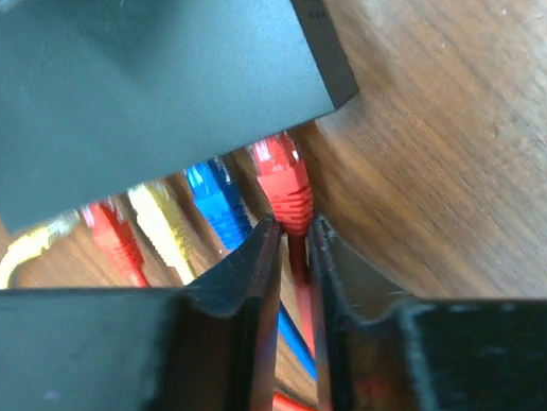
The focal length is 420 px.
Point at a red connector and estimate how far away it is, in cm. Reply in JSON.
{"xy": [111, 229], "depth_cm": 16.6}
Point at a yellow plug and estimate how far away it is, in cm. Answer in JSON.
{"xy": [158, 213], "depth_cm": 15.2}
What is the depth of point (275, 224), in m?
0.127
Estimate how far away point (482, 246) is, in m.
0.133
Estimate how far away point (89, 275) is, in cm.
21.2
